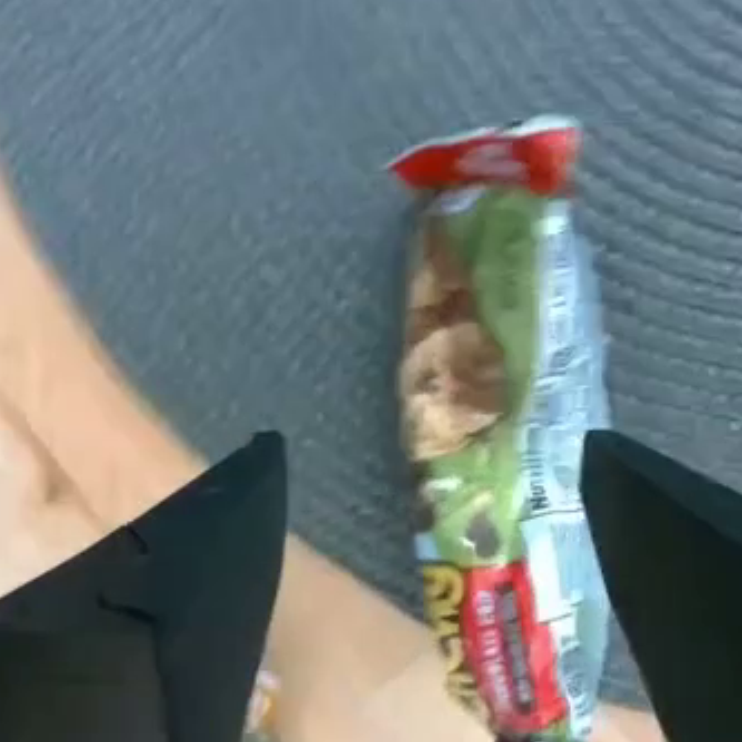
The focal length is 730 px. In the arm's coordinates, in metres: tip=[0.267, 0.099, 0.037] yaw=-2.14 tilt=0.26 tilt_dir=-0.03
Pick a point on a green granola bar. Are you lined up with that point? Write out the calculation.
Green granola bar: pixel (486, 504)
Where the gripper would land: (459, 431)
Gap right in the image ~ 0.005 m
Gap up in the image ~ -0.013 m
Image right, in the arm's axes = (cos(yaw), sin(yaw)) = (cos(-2.14), sin(-2.14)) = (-0.539, -0.842)
Image up, in the arm's axes = (-sin(yaw), cos(yaw)) = (0.842, -0.539)
Move = gap right * image right + gap up * image up = 0.005 * (-0.539, -0.842) + (-0.013) * (0.842, -0.539) = (-0.014, 0.003) m
Goal = tip + move = (0.267, 0.099) + (-0.014, 0.003) = (0.253, 0.102) m
Length of the move = sqrt((-0.014)**2 + 0.003**2) = 0.014 m
Lined up (within 0.02 m)? 0.014 < 0.02, so yes
